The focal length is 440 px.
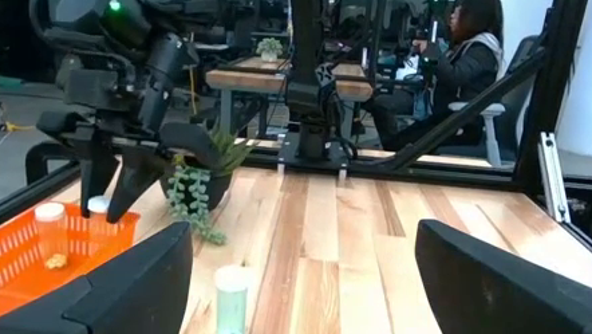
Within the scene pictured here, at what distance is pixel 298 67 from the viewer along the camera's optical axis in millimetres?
687

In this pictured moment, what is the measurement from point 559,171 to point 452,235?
714 mm

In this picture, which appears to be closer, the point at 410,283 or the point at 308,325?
the point at 308,325

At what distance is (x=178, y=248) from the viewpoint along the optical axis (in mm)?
92

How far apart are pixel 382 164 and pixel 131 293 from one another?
0.73 metres

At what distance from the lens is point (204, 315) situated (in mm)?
380

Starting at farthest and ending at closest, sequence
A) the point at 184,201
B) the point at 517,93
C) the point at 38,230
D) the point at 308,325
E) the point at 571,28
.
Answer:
the point at 517,93
the point at 571,28
the point at 184,201
the point at 38,230
the point at 308,325

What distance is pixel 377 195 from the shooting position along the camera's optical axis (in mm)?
695

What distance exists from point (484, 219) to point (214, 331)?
1.468 feet

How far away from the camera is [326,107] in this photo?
2.394ft

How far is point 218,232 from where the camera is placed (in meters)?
0.51

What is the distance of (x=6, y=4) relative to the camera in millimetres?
3818

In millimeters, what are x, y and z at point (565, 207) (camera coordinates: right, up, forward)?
(404, -60, 672)

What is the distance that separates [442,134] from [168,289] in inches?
28.14

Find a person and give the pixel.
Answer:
[468,47]

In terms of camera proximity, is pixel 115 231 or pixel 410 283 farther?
pixel 410 283

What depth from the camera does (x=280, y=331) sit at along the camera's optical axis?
36.9 centimetres

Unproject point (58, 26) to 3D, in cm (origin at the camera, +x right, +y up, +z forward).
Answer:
(-21.4, 12.7, 37.5)
